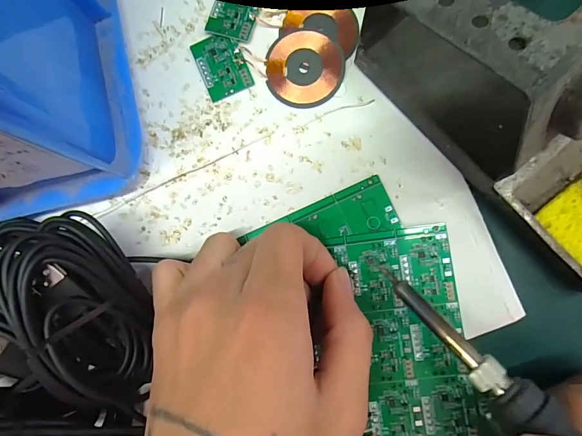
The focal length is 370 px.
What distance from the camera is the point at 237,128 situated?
197 mm

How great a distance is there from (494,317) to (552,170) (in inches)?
3.00

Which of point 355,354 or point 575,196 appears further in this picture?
point 575,196

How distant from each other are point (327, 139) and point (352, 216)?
4.3cm

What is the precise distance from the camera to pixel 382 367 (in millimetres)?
178

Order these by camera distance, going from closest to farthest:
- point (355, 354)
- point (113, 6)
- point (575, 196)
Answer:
point (355, 354)
point (575, 196)
point (113, 6)

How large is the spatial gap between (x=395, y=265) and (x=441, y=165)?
2.22 inches

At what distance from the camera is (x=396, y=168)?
189 mm

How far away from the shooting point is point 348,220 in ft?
0.613

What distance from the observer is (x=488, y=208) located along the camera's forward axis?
0.183 metres

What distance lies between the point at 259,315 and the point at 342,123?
0.117 meters

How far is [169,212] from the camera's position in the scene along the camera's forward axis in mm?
197

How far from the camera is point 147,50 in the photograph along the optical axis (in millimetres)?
204

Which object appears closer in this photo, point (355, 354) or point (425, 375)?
point (355, 354)

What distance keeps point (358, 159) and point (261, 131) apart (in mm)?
54

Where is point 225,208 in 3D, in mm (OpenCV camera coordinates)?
(-35, -5, 194)

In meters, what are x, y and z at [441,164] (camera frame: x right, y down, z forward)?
(0.077, -0.027, 0.187)

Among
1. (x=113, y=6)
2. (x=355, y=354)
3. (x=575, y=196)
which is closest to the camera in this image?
(x=355, y=354)

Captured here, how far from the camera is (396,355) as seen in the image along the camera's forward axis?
0.178 metres

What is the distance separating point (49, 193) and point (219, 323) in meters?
0.128

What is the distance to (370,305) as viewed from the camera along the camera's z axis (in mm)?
181

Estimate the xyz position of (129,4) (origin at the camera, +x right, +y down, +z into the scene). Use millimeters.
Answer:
(-92, -122, 209)
